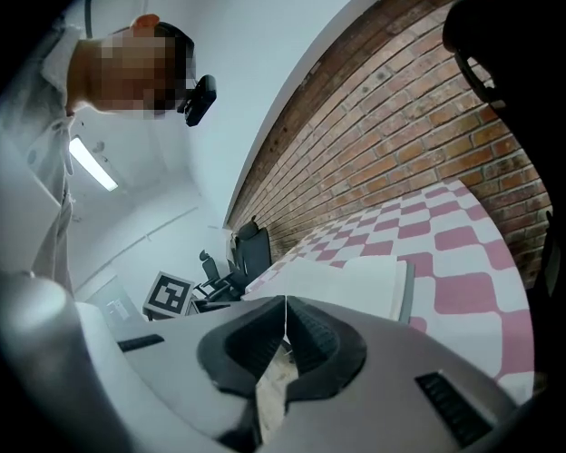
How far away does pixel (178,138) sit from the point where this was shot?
Pixel (178,138) sits about 1.875 m away.
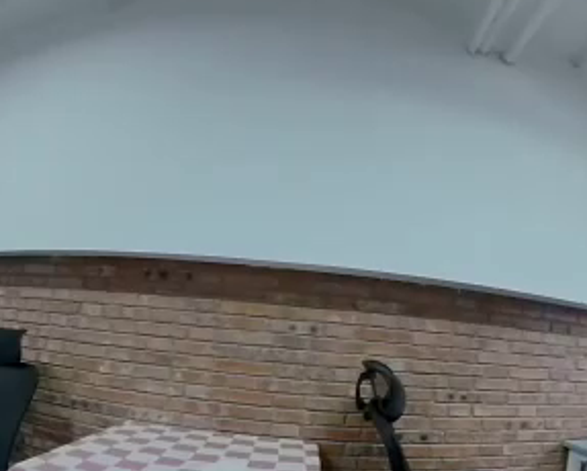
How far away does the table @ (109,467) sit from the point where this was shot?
The table @ (109,467) sits about 0.613 m away.
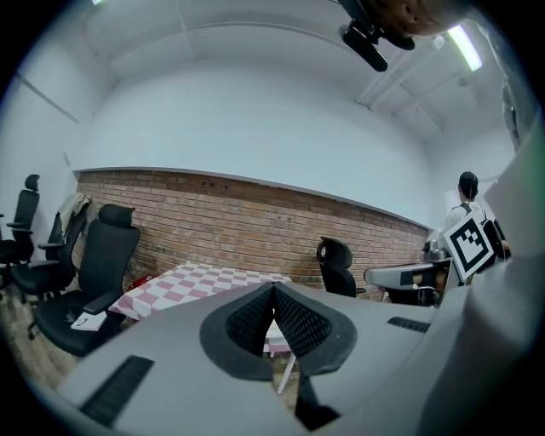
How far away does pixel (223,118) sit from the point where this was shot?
Pixel (223,118) sits about 0.845 m away.
